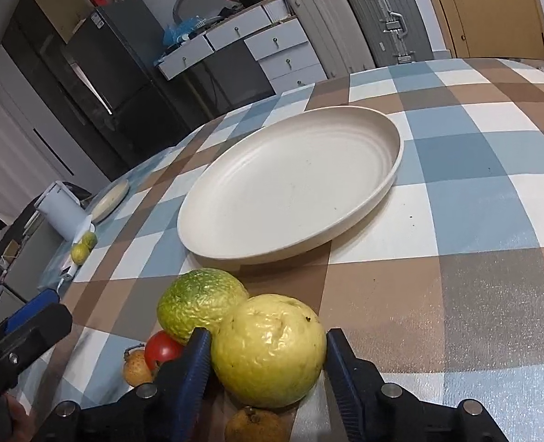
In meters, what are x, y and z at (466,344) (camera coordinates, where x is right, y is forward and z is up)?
(0.087, 0.095, -0.050)

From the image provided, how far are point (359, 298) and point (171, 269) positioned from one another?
6.68 inches

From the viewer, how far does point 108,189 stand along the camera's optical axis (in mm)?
1151

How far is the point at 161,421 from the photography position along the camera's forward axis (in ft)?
0.193

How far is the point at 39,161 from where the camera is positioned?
2517 millimetres

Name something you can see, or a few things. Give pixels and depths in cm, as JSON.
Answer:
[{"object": "yellow fruit", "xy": [268, 350], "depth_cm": 9.2}, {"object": "bumpy green-and-yellow fruit", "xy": [201, 301], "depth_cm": 13.1}]

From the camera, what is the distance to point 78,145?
2.425 meters

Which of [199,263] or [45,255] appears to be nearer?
[199,263]

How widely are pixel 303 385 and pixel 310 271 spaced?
8.1 centimetres

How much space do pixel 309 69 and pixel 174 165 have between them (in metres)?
1.392

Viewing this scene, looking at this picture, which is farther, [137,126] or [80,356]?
[137,126]

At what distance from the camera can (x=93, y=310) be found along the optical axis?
26.4cm

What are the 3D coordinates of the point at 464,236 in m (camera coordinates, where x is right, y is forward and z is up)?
(0.108, 0.134, -0.004)

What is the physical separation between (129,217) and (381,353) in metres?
0.408

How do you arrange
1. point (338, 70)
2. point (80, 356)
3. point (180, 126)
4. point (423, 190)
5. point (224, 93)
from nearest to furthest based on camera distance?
1. point (423, 190)
2. point (80, 356)
3. point (338, 70)
4. point (180, 126)
5. point (224, 93)

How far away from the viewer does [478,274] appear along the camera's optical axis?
4.53 inches

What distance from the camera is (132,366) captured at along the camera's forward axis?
14.4 cm

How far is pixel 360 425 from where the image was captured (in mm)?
59
